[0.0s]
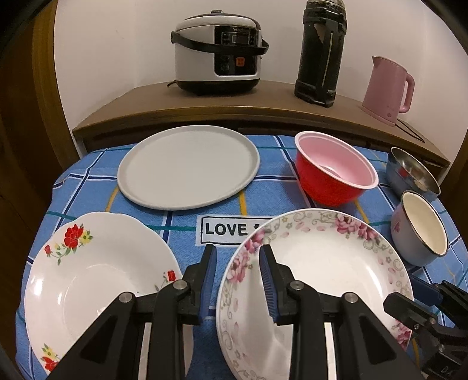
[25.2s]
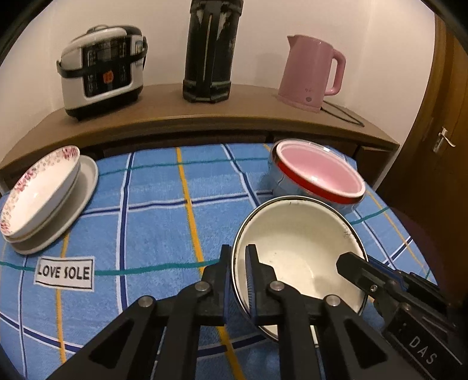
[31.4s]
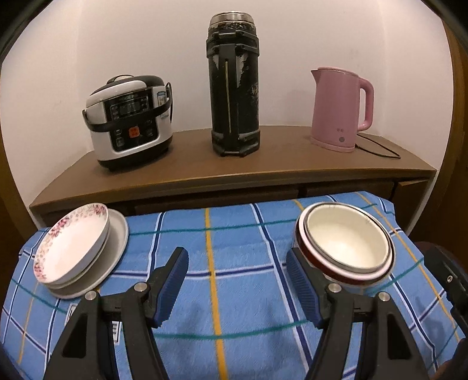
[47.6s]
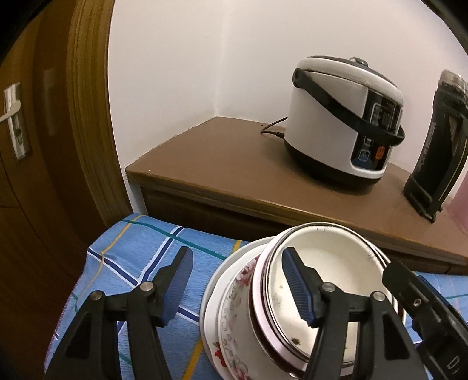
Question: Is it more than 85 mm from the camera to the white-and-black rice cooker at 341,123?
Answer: Yes

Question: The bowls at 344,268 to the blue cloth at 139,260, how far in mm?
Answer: 213 mm

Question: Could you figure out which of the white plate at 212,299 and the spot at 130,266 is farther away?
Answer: The spot at 130,266

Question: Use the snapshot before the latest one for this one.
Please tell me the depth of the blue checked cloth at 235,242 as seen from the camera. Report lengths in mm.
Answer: 243 mm

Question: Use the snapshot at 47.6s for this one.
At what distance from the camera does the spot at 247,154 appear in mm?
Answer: 338 mm

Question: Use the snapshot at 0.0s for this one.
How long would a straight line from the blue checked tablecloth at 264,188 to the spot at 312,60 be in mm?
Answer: 368 mm

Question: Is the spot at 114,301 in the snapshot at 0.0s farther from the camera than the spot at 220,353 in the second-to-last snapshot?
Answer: No

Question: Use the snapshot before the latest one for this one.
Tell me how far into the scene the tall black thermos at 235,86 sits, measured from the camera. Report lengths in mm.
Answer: 305 mm

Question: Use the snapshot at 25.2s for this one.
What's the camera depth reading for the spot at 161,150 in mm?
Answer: 284 mm

